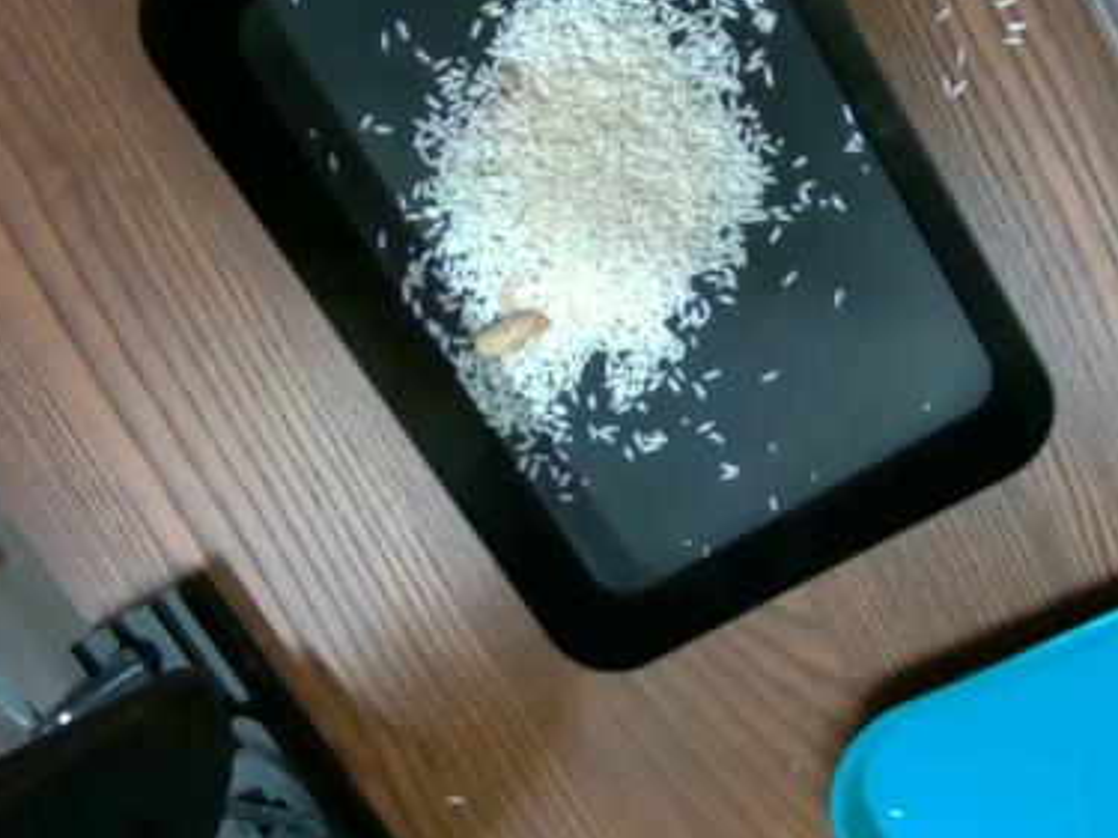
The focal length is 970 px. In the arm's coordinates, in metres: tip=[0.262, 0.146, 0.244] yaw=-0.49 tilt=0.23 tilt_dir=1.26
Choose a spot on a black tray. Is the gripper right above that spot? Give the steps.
Black tray: pixel (901, 419)
Where the gripper would land: (726, 314)
Offset right in the image ≈ 0.064 m
Offset up in the image ≈ -0.037 m
Image right, in the arm's axes = (cos(yaw), sin(yaw)) = (cos(-0.49), sin(-0.49)) = (0.882, -0.471)
Image up, in the arm's axes = (-sin(yaw), cos(yaw)) = (0.471, 0.882)
Move = offset right * image right + offset up * image up = 0.064 * (0.882, -0.471) + (-0.037) * (0.471, 0.882) = (0.039, -0.063) m
New position = tip + move = (0.262, 0.146) + (0.039, -0.063) = (0.301, 0.083) m
Length of the move = sqrt(0.039^2 + (-0.063)^2) = 0.074 m
Lined up (within 0.02 m)? 0.074 >= 0.02, so no
